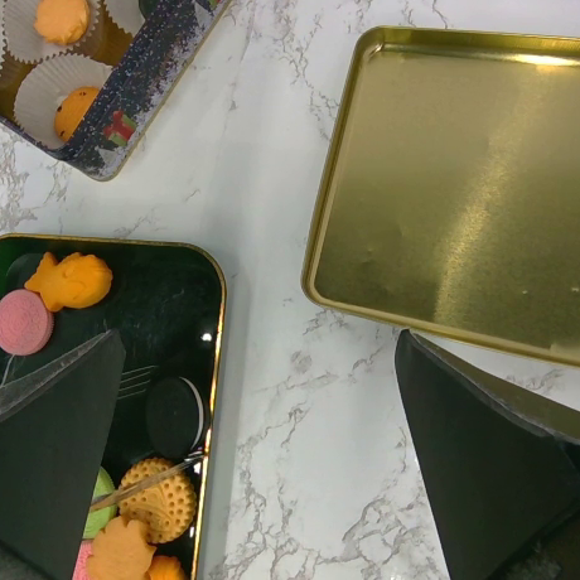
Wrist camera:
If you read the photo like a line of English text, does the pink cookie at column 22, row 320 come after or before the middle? Before.
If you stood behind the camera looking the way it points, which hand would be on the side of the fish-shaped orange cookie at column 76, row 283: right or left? Left.
